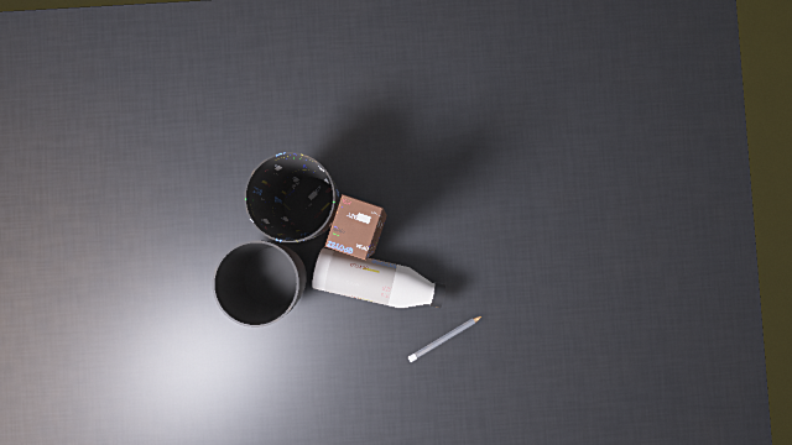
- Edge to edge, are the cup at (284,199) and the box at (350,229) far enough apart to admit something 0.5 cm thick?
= yep
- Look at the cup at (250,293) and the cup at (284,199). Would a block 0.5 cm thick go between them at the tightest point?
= yep
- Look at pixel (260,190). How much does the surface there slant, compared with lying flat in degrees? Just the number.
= 87
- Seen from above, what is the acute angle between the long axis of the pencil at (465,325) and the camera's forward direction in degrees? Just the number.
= 61
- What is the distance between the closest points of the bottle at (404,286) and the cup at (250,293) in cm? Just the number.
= 1.0
